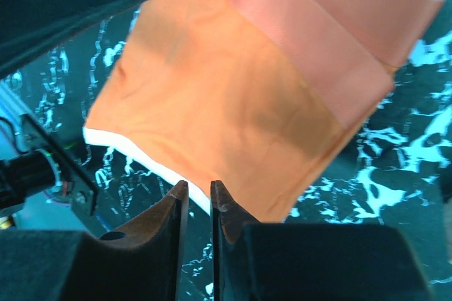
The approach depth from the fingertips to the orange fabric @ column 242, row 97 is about 66 mm.
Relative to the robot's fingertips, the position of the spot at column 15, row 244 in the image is lower.
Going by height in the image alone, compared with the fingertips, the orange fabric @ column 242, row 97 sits higher.
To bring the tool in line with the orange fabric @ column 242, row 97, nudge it right.
